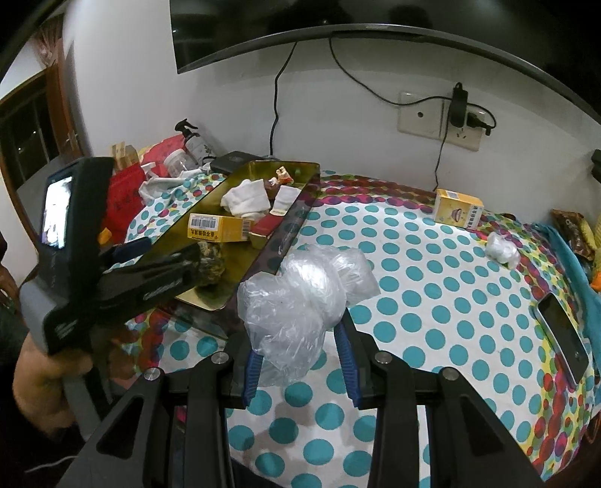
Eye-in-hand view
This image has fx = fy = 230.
Tell me if point <288, 179> is nearer to the camera than 310 mm. Yes or no?
Answer: No
Distance of the yellow box at <456, 208> relative to point <472, 238>? If it isn't there, say "absent".
Answer: 58 mm
depth of point <212, 269>
Answer: 249 mm
